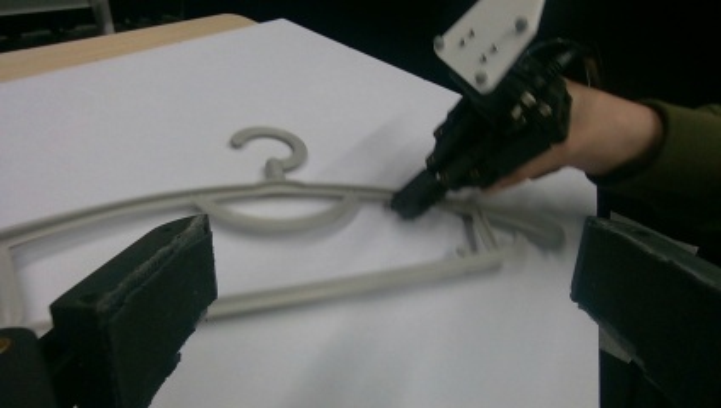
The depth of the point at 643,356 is 7 cm.
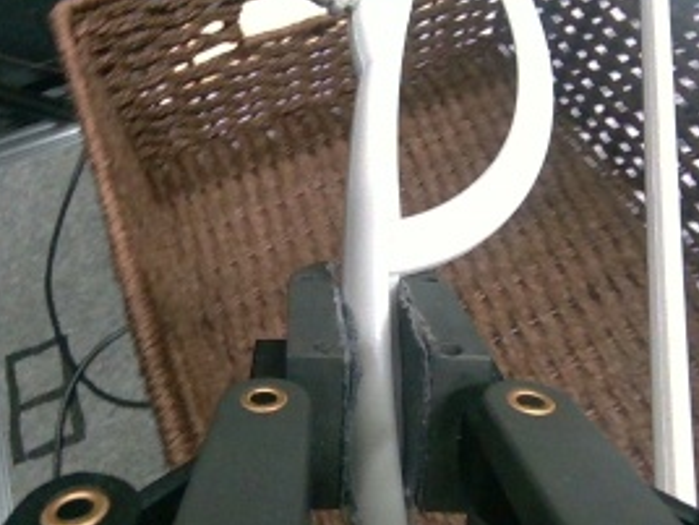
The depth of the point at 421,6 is 35 cm.
